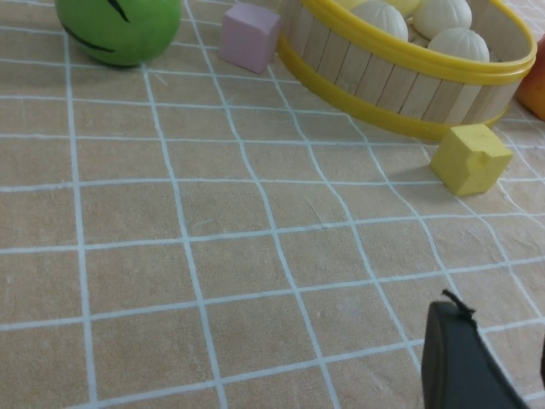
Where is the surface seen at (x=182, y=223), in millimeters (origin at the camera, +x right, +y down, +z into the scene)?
(-47, 10, 270)

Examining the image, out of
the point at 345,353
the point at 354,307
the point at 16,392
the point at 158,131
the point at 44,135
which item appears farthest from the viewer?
the point at 158,131

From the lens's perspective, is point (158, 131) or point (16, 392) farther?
point (158, 131)

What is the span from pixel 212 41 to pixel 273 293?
0.765 ft

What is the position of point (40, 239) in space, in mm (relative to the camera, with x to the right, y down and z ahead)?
(-105, 16, 242)

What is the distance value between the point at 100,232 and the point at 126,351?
0.213 feet

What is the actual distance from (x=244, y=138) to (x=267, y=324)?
5.36 inches

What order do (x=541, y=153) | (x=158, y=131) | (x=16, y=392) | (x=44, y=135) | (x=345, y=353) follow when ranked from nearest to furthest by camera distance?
(x=16, y=392), (x=345, y=353), (x=44, y=135), (x=158, y=131), (x=541, y=153)

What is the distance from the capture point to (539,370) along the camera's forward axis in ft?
0.363

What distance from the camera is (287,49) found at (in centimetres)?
40.1

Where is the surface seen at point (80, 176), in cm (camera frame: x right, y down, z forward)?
(-9.8, -1.4, 27.3)

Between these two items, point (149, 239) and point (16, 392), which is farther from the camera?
point (149, 239)

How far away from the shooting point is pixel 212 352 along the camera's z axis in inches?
8.81

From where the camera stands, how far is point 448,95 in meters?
0.360

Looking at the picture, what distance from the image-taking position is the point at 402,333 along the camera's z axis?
25.4cm

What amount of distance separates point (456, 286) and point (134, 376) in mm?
178

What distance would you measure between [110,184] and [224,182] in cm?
6.1

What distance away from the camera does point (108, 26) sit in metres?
0.311

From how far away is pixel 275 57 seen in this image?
0.413 m

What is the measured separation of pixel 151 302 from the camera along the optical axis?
9.17 inches

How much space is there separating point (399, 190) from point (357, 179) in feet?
0.100

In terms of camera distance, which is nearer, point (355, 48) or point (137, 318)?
point (137, 318)

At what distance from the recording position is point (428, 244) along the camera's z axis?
305 millimetres
